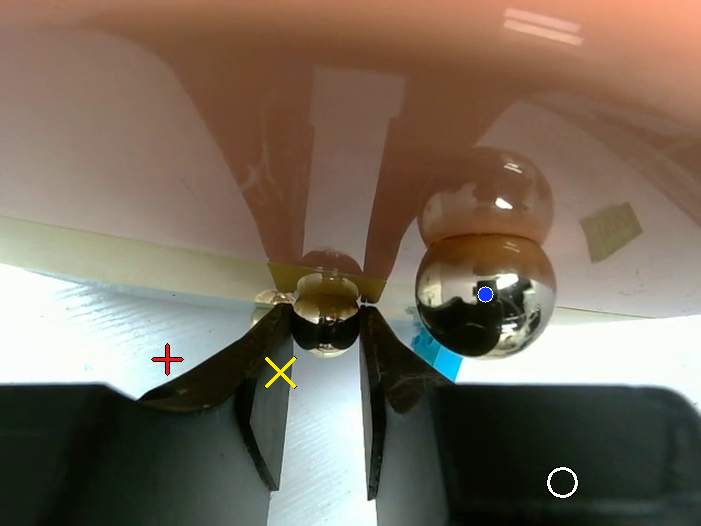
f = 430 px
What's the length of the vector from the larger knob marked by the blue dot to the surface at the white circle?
Estimated: 5.2 centimeters.
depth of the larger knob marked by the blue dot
Roughly 7.9 centimeters from the viewpoint.
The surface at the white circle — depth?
It's roughly 2.9 centimeters from the lens.
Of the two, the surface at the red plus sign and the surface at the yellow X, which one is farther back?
The surface at the red plus sign is further away.
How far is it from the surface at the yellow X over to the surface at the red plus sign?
They're about 15.7 centimeters apart.
